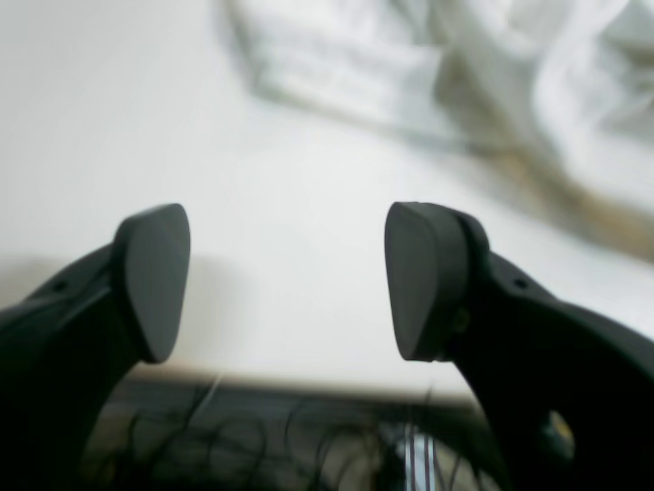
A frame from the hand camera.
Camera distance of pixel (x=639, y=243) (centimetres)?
17.4
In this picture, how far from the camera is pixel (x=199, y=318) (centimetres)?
15.7
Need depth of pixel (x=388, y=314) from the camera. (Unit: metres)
0.162
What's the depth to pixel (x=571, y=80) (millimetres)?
183
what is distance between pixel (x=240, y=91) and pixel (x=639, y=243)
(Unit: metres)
0.200
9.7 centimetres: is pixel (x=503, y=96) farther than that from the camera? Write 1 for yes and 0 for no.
1
